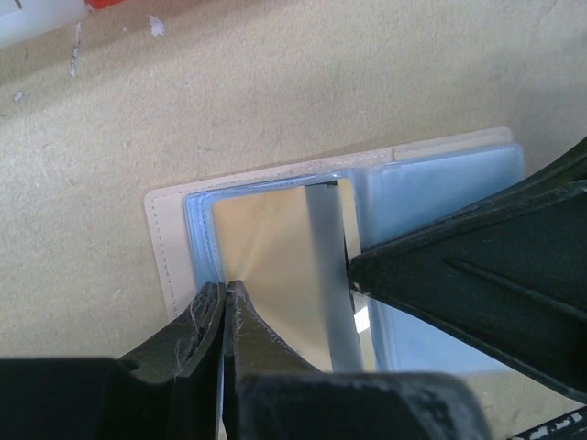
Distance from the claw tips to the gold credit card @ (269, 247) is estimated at 2.5 centimeters.
